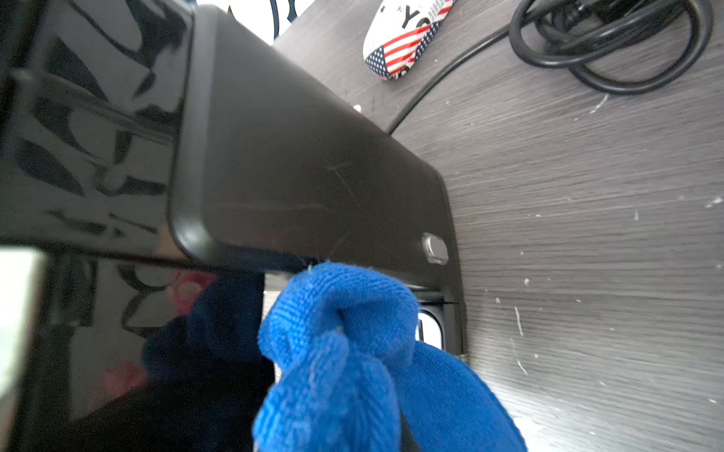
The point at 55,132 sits 6.0 cm from the camera.
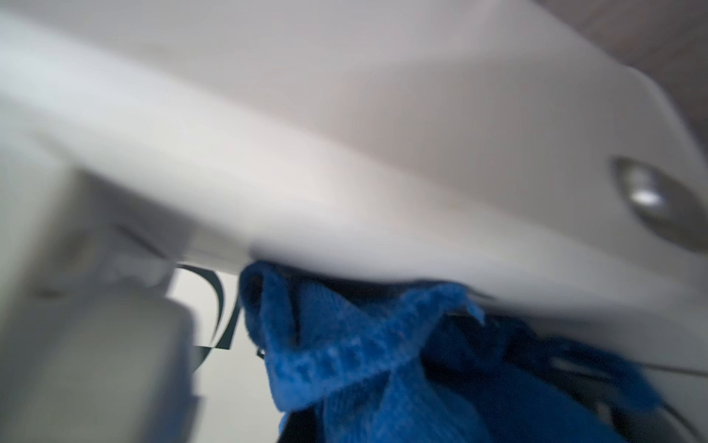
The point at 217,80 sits 3.4 cm from the camera.
